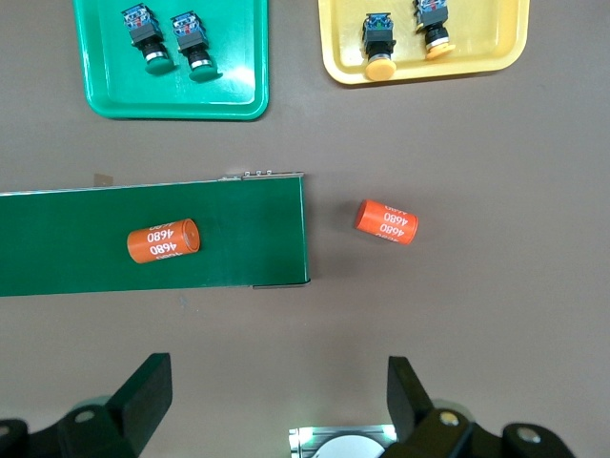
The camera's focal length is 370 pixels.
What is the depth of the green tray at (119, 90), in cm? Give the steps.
True size ~ 25.3 cm
Edge pixels: (81, 60), (267, 60)
Size in the image = 267 - 81 = 186 px
Depth = focal length * true size / size in the image = 370 * 25.3 / 186 = 50.3 cm
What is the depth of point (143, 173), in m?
0.556
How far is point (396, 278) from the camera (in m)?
0.592
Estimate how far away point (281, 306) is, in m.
0.608
